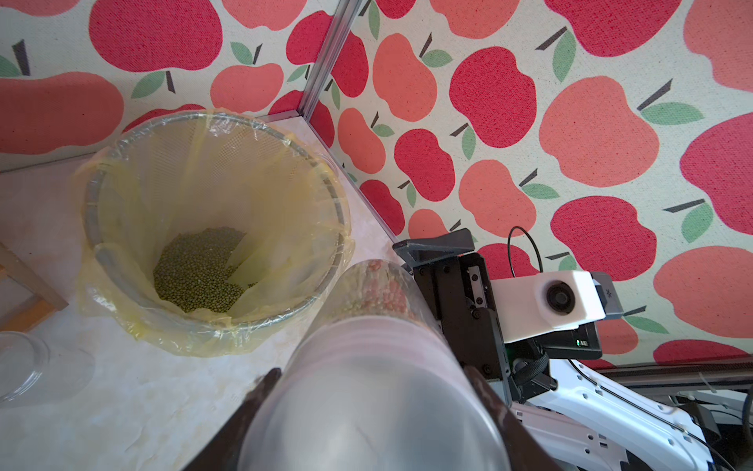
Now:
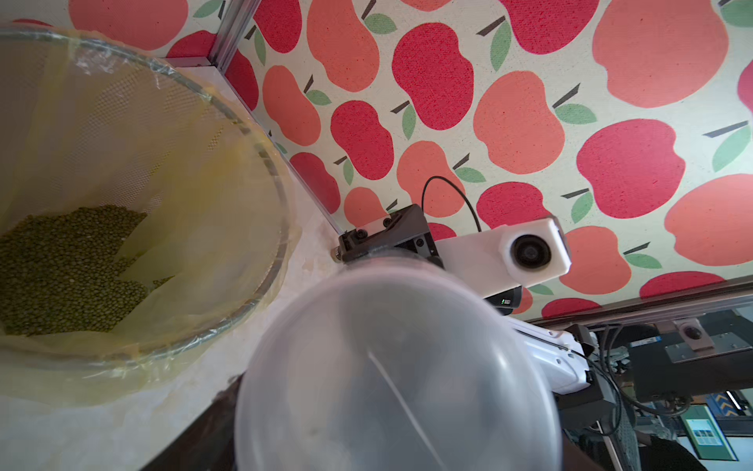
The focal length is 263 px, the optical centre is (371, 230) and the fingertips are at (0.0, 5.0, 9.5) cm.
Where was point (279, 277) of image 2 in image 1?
[333, 281]
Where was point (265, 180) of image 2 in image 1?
[327, 202]
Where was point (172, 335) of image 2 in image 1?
[252, 316]
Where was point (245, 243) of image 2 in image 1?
[310, 253]
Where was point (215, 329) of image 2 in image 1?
[282, 315]
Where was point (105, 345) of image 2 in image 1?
[212, 315]
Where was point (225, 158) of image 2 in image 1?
[299, 186]
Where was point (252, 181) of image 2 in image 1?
[317, 204]
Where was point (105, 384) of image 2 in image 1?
[210, 341]
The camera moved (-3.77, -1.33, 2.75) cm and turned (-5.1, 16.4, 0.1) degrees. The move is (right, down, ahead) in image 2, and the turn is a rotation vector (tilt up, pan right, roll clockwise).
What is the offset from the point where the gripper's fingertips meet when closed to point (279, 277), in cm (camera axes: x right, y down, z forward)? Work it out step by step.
Same point in image 1: (333, 281)
Lens distortion: small
With the camera's turn undone = (333, 281) rotated by (5.1, -16.4, -0.1) degrees = (252, 260)
Disparity in x = 252 - 279 = -27 px
Pixels from centre = 252 - 371 = -119 px
Depth = (focal length × move right - pixels from centre × move ahead) / disparity = (263 × (-3.77) - (-119) × 2.75) / (-27) = (-991.51 - (-327.25)) / (-27) = -664.26 / (-27) = 24.6 cm
Right of the camera ≈ -8.6 cm
Down from the camera ≈ 4.1 cm
From the fingertips = (right, down, depth) - fingertips = (-8.6, 4.1, 24.6) - (0.0, 5.0, 9.5) = (-8.6, -0.9, 15.1) cm
Would the fingertips close on that exact spot? no
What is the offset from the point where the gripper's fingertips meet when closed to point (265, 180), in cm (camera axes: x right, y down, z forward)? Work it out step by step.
Same point in image 1: (327, 202)
Lens distortion: small
With the camera's turn undone = (327, 202) rotated by (5.1, -16.4, -0.1) degrees = (242, 174)
Disparity in x = 242 - 265 = -23 px
Pixels from centre = 242 - 371 = -129 px
Depth = (focal length × move right - pixels from centre × move ahead) / disparity = (263 × (-3.77) - (-129) × 2.75) / (-23) = (-991.51 - (-354.75)) / (-23) = -636.76 / (-23) = 27.7 cm
Right of the camera ≈ -11.2 cm
Down from the camera ≈ -5.0 cm
From the fingertips = (right, down, depth) - fingertips = (-11.2, -5.0, 27.7) - (0.0, 5.0, 9.5) = (-11.2, -10.0, 18.2) cm
Would the fingertips close on that exact spot? no
